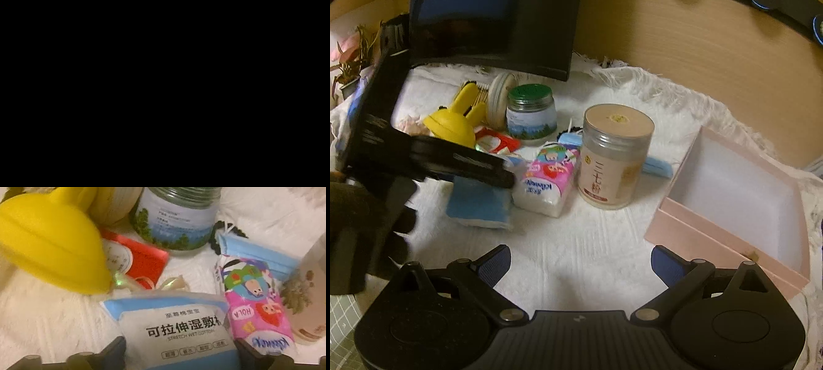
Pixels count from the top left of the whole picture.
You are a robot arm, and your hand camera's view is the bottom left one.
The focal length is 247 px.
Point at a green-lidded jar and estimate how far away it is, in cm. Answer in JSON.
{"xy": [178, 206], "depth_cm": 19.3}
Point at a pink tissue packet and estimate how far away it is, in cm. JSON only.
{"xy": [254, 309], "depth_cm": 19.5}
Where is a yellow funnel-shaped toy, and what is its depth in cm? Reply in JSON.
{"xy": [53, 233], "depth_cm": 12.7}
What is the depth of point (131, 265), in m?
0.21
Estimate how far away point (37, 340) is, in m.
0.15
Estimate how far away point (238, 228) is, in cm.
29.8
